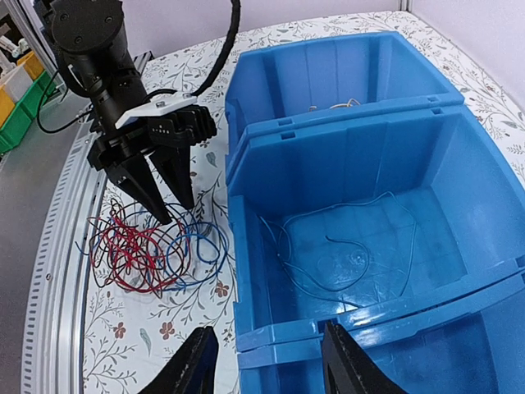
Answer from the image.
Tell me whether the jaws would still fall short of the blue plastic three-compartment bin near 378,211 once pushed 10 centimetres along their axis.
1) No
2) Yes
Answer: 2
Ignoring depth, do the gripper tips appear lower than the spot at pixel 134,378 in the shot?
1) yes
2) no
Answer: 2
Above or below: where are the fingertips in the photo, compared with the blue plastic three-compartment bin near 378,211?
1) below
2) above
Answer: 1
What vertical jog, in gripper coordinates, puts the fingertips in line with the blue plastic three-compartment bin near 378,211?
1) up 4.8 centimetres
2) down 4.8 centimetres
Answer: 2
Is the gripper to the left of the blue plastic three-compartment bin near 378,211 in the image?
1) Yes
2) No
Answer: 1
